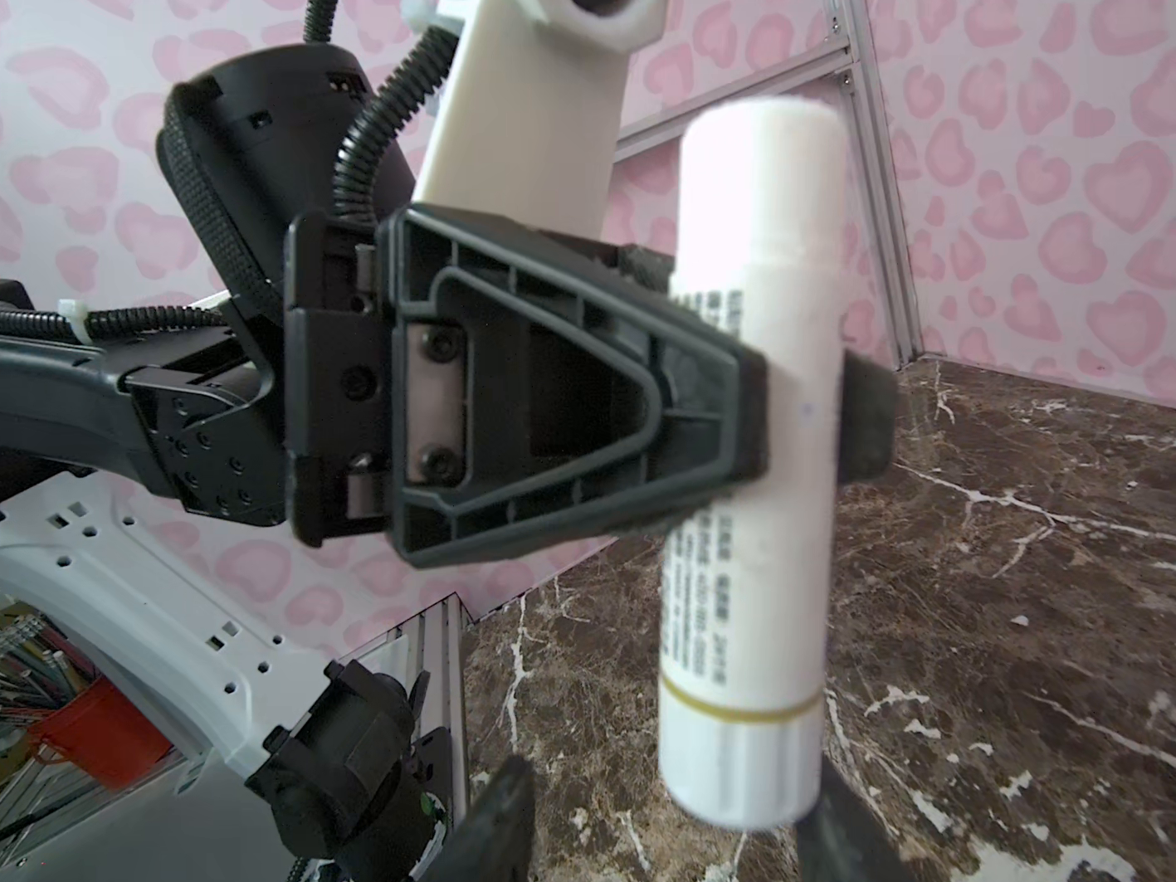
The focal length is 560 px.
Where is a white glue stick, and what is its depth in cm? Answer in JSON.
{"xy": [744, 589], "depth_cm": 7.3}
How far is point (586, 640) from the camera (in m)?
0.549
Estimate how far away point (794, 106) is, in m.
0.070
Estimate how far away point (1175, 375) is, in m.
0.546
